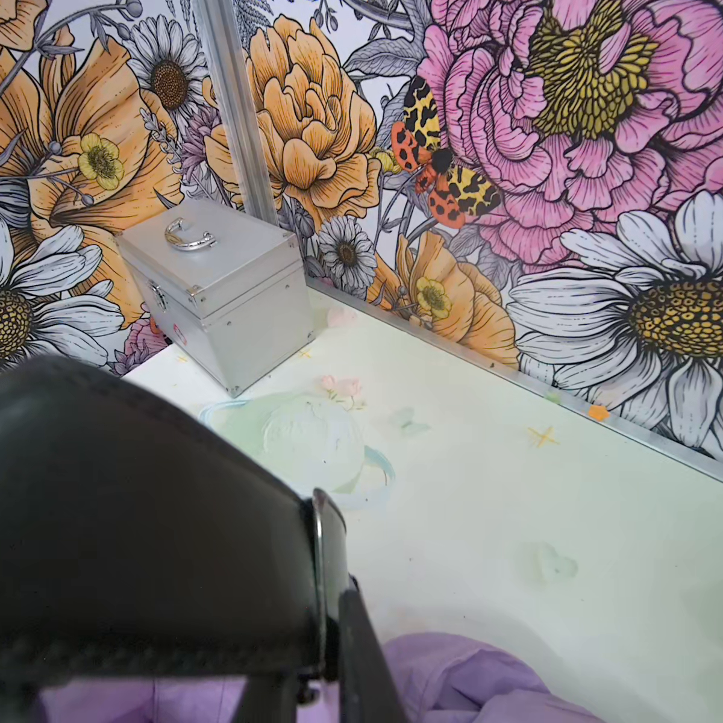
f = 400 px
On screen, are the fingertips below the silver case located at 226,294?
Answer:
Yes.
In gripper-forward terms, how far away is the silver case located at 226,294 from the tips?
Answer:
It's 40.3 centimeters.
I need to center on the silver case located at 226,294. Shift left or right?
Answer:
It's left for the silver case located at 226,294.
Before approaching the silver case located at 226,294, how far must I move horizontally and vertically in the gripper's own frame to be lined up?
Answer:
Shift 11.2 centimeters left and 4.4 centimeters down.
